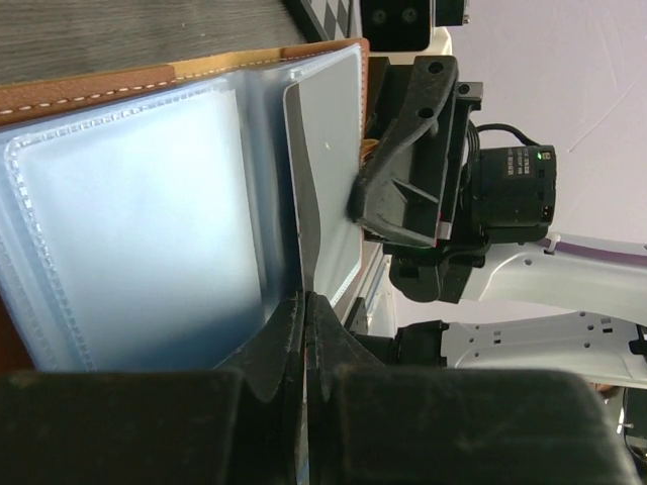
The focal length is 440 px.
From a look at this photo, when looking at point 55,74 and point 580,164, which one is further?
point 580,164

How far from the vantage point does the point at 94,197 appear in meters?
0.090

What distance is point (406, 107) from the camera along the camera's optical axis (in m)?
0.212

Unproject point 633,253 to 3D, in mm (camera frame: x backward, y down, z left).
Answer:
(-344, 8, -241)

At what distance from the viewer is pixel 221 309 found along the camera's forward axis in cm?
13.1

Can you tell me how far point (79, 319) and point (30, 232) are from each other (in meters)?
0.021

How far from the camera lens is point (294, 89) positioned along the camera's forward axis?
13.4 centimetres

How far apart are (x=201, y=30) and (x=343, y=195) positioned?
196 millimetres

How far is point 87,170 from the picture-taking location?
88mm

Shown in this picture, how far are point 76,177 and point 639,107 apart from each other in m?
0.753

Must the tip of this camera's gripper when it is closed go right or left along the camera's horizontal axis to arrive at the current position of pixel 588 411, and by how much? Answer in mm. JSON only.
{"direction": "right", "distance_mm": 27}

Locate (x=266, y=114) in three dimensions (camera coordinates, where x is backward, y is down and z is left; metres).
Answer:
(-0.134, -0.039, 0.018)

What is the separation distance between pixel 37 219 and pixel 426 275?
30.0cm

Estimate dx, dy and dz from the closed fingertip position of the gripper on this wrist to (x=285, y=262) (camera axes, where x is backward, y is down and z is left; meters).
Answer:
(-0.007, -0.012, 0.006)

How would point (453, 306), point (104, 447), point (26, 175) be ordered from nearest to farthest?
point (104, 447), point (26, 175), point (453, 306)

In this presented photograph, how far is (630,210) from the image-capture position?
69.3 centimetres

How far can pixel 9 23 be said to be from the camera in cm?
17.4

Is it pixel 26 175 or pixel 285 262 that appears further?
pixel 285 262

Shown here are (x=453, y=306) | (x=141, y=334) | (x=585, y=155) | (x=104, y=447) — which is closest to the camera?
(x=104, y=447)

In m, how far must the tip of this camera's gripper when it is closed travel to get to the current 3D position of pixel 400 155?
0.091

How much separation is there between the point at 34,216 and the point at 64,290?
16 mm

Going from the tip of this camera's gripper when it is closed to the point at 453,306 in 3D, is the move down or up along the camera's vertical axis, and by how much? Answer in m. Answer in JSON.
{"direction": "down", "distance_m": 0.108}

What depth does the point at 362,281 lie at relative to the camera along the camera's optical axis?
2.267 feet

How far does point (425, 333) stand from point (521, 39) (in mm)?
437

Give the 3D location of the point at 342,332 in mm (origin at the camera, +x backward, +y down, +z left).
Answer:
(-101, 21, -4)

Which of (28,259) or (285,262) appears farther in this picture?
(285,262)

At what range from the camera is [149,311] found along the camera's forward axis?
10.7 cm
